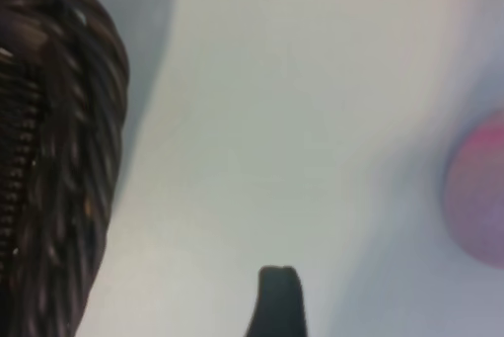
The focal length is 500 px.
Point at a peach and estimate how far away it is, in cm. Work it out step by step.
Position in the image: (490, 199)
Opposite edges: (483, 118), (483, 262)
Apparent size = 262 - 118 = 144 px
Real size ~ 8.1 cm
Distance = focal length * real size / apparent size = 500 * 8.1 / 144 = 28.1 cm
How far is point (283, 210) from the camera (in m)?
0.284
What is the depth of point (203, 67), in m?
0.273
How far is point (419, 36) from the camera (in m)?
0.271
